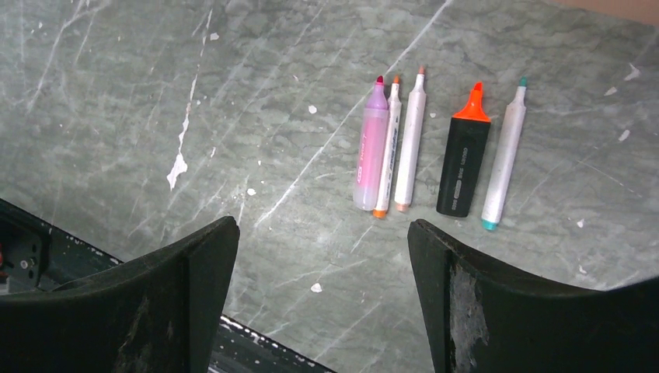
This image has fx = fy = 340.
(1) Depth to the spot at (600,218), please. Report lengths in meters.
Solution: 0.241 meters
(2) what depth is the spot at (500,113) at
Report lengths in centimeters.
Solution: 24.8 centimeters
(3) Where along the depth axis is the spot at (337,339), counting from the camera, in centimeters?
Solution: 31.2 centimeters
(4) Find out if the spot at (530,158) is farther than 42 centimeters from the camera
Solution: No
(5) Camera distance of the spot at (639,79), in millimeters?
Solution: 223 millimeters
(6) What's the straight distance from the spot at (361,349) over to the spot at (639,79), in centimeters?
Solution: 29.6 centimeters
